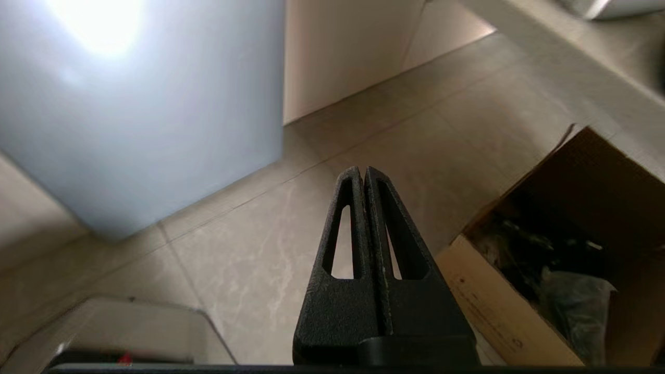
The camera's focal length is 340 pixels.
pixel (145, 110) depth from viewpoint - 70.9 cm.
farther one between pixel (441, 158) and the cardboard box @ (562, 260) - Pixel (441, 158).
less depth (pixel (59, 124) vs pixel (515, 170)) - Pixel (59, 124).
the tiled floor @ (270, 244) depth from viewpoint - 103.7 cm.
